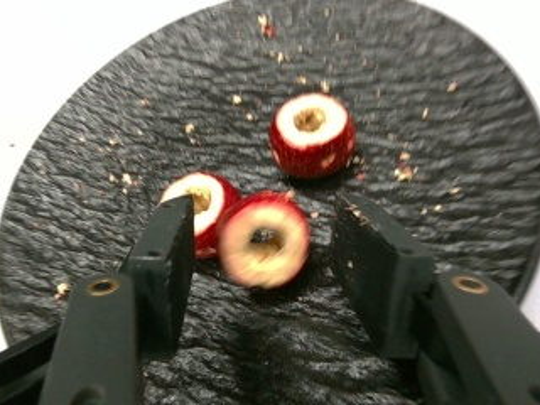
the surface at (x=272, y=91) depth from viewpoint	17.0 cm
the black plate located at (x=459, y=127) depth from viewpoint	13.0 cm
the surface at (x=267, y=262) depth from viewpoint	11.1 cm
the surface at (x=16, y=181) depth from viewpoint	16.3 cm
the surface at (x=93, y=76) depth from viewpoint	19.3 cm
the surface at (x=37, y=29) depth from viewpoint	29.9 cm
